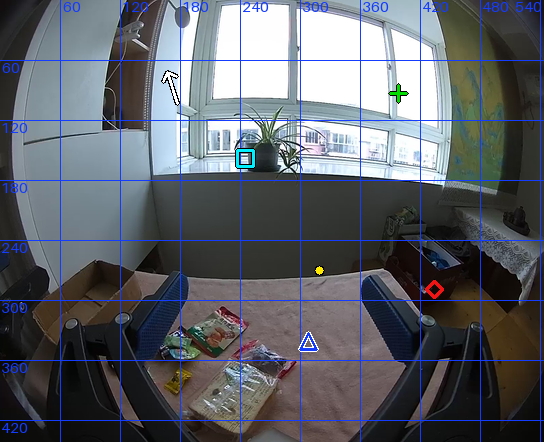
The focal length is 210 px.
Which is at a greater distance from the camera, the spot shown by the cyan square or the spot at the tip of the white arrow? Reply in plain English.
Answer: Seen from the camera, of the spot shown by the cyan square and the spot at the tip of the white arrow the further one is the spot shown by the cyan square.
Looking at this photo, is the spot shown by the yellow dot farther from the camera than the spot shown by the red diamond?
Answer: Yes.
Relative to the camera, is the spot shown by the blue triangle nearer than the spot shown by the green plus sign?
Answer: Yes.
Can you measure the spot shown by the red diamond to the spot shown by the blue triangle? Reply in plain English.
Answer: The direct distance between the spot shown by the red diamond and the spot shown by the blue triangle works out to 63.0 centimetres.
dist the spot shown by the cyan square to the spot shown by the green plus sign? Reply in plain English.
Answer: The 3D distance between the spot shown by the cyan square and the spot shown by the green plus sign comes to 150.4 centimetres.
